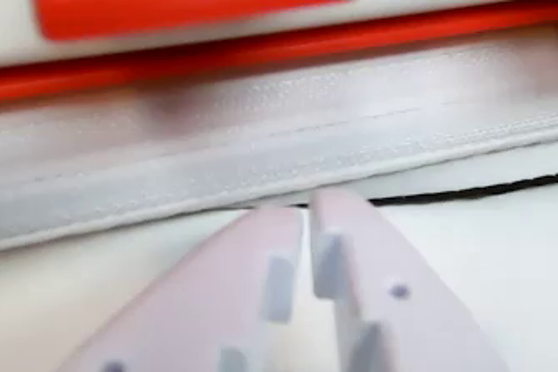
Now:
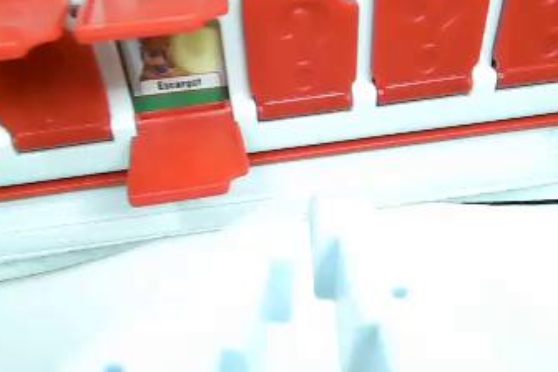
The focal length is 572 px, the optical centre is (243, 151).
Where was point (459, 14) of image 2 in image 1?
out of view
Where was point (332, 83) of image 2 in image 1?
out of view
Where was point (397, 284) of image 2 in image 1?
on the gripper
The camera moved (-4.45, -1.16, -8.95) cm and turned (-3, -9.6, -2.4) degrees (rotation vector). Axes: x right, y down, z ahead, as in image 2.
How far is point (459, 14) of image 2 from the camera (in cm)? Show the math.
Match in image 1: out of view, so can't triangulate
Estimated depth ≈ 14.0 cm
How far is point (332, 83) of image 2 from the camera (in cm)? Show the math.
Match in image 1: out of view, so can't triangulate
Estimated depth ≈ 14.9 cm
